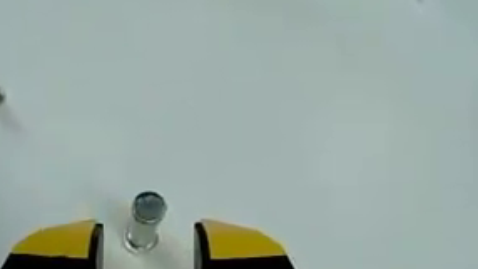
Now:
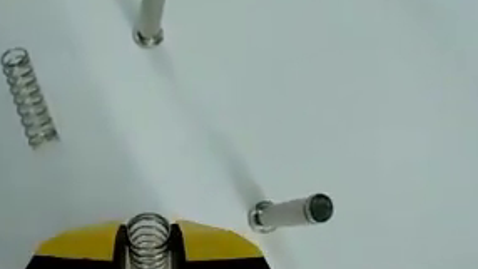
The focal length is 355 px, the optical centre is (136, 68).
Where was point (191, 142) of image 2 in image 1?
[47, 184]
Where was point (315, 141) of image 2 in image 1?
[178, 150]
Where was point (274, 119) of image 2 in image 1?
[128, 141]
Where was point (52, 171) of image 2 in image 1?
out of view
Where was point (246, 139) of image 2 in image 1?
[102, 168]
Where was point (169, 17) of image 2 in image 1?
[11, 77]
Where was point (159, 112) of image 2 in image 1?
[12, 164]
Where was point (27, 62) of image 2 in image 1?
out of view
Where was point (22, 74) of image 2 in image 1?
out of view
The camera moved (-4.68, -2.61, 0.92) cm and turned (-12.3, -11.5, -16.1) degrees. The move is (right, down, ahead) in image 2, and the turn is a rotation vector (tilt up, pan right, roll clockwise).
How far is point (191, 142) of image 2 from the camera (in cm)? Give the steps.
Match in image 1: (47, 184)
Lens distortion: too large to triangulate
Depth by eye ≈ 17.4 cm
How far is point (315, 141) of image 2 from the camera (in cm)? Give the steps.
Match in image 1: (178, 150)
Lens distortion: too large to triangulate
Depth by eye ≈ 17.7 cm
